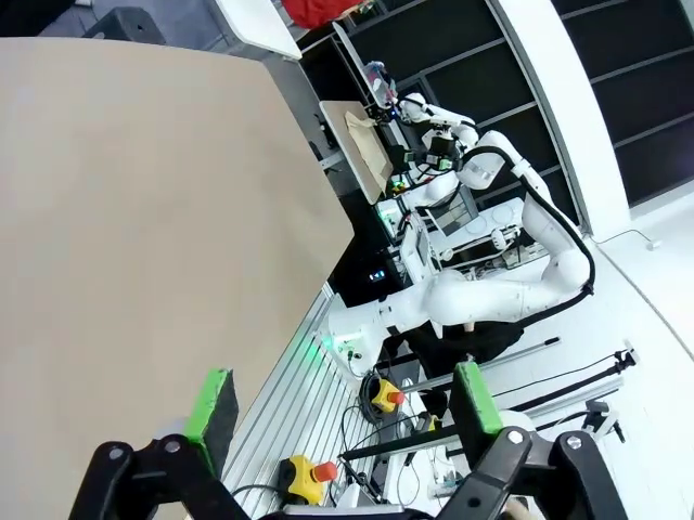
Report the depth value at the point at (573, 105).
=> 12.1 feet.
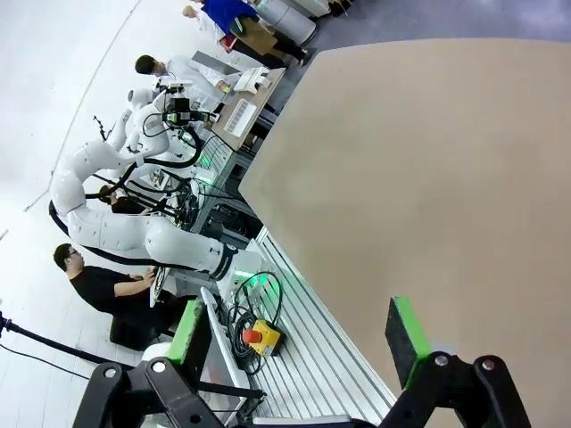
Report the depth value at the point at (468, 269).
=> 1.2 feet.
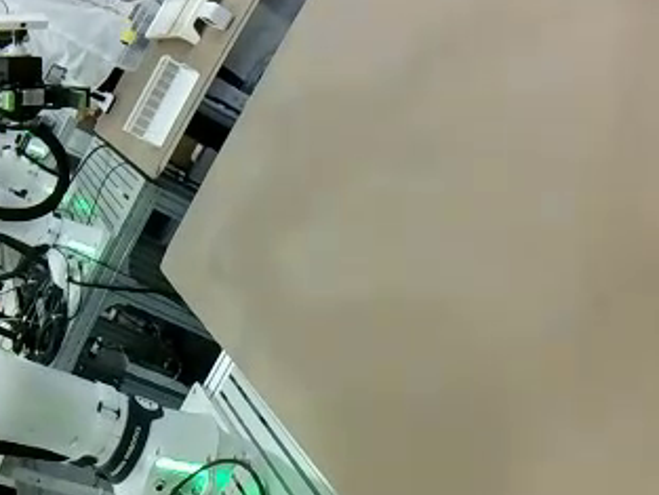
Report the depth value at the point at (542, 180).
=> 1.9 feet.
